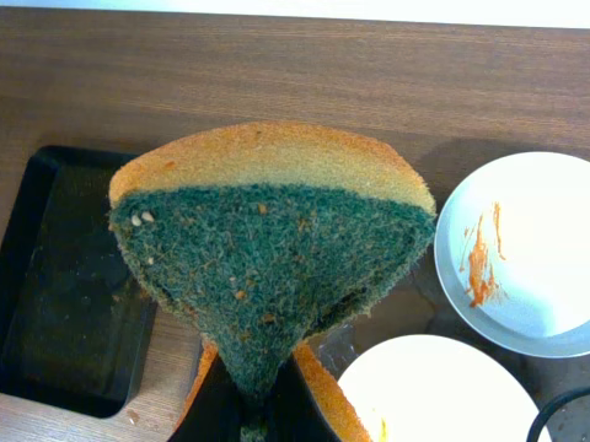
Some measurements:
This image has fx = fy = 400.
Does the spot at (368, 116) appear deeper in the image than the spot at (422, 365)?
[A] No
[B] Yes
B
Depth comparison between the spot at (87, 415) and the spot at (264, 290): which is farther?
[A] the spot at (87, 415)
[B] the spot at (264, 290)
A
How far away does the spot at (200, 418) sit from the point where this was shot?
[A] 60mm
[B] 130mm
A
